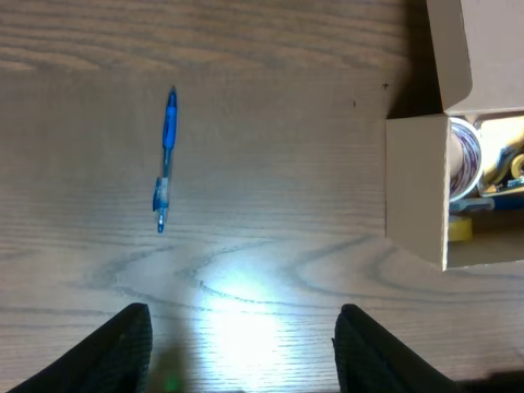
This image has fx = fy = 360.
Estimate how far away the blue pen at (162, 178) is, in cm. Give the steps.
Actual size ≈ 14.7 cm
Edges: (158, 231), (171, 88)
Size in the image = sqrt((171 - 158)^2 + (231 - 88)^2) = 144 px
Distance = focal length * actual size / size in the image = 360 * 14.7 / 144 = 36.8 cm
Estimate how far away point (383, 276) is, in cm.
41.0
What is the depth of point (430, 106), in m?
0.379
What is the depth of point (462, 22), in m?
0.288
